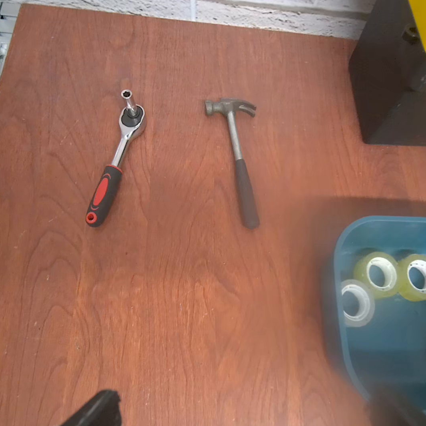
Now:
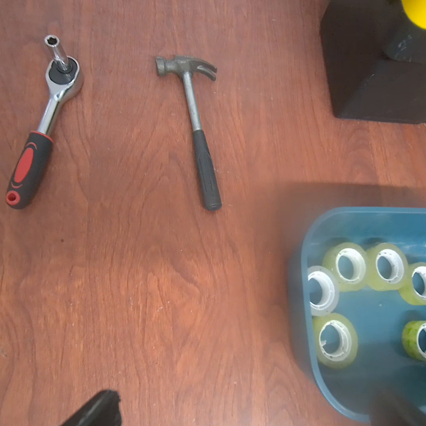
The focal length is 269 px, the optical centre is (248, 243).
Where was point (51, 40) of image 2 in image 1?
[126, 94]
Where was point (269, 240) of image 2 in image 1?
[303, 256]
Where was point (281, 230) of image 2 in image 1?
[314, 247]
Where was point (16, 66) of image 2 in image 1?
[96, 114]
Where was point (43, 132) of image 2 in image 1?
[115, 165]
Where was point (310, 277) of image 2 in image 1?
[346, 289]
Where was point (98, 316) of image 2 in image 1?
[153, 319]
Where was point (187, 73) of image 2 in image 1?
[230, 112]
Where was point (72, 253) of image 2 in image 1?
[134, 264]
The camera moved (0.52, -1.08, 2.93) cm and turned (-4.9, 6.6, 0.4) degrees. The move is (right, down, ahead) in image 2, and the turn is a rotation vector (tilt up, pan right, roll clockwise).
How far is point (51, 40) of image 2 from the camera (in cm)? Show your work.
Same point in image 1: (126, 94)
Lens distortion: small, but non-square pixels can throw off triangulation
Depth by eye: about 25.0 cm
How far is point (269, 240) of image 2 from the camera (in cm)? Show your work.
Same point in image 1: (303, 256)
Lens distortion: small
With the camera's turn undone = (303, 256) rotated by (4.9, -6.6, -0.4) degrees = (271, 233)
Disparity in y = 233 - 240 = -7 px, too small to triangulate
Depth by eye: about 29.2 cm
